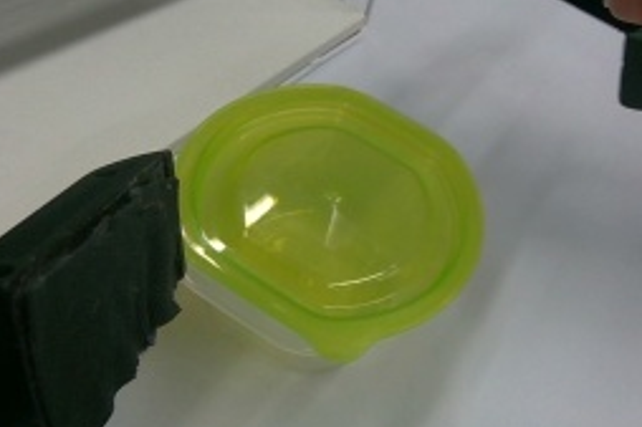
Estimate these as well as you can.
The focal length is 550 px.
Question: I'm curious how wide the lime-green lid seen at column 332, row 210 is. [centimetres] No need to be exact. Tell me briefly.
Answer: It measures about 10 centimetres.

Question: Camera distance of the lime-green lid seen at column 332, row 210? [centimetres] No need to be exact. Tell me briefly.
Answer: The depth is 19 centimetres.

